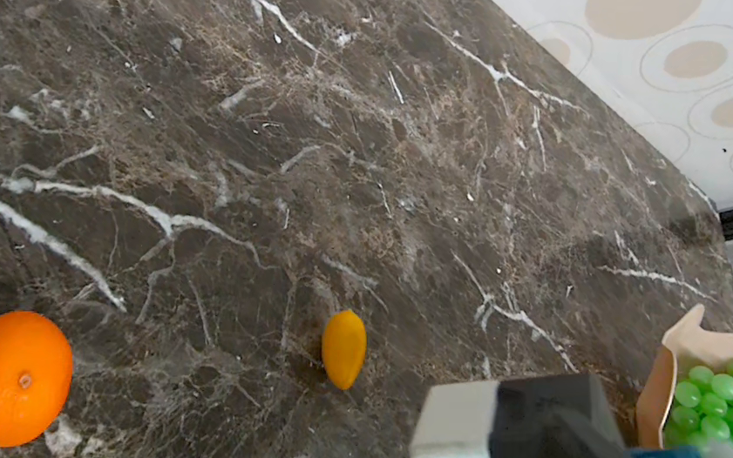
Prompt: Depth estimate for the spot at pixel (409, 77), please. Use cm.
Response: It's 48.8 centimeters away.

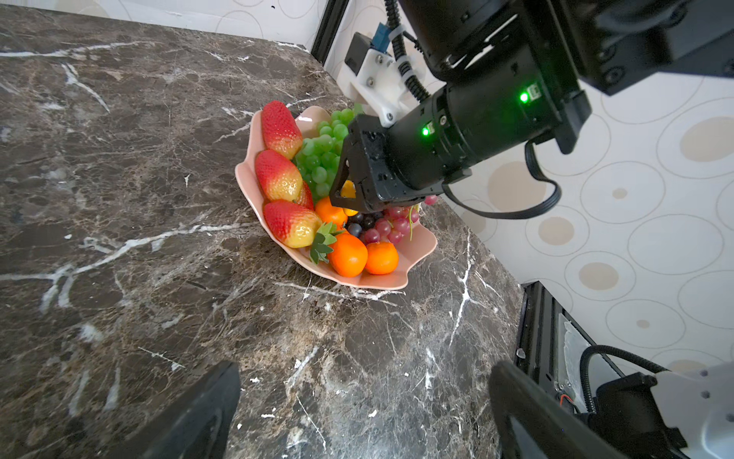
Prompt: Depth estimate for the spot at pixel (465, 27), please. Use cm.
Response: It's 13.0 centimeters away.

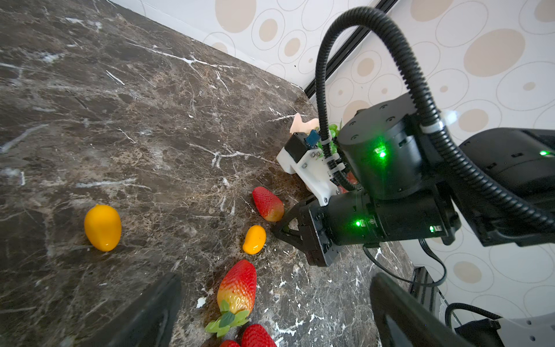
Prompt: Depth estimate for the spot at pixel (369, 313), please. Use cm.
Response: It's 35.0 centimeters away.

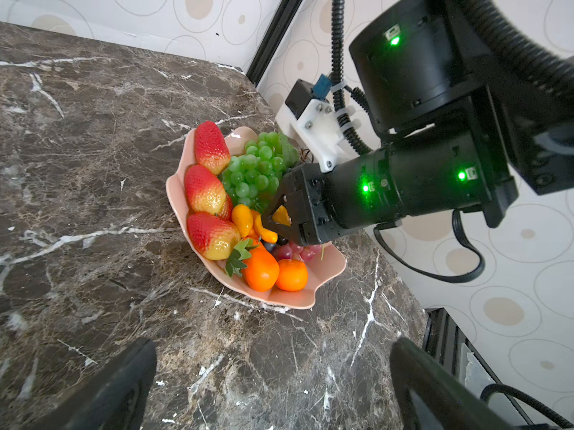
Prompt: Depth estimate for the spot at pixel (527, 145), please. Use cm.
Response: It's 12.7 centimeters away.

